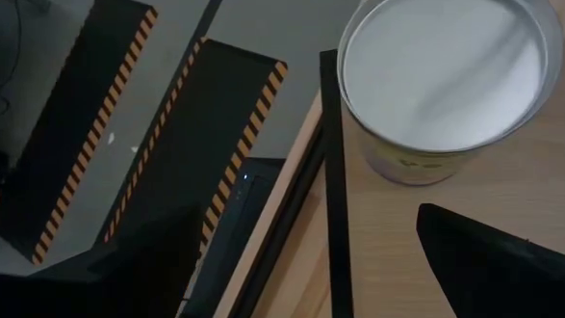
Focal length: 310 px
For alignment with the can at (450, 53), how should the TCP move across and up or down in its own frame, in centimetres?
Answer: right by 4.2 centimetres, then up by 5.5 centimetres
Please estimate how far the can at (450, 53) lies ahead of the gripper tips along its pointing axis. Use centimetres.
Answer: approximately 1.1 centimetres
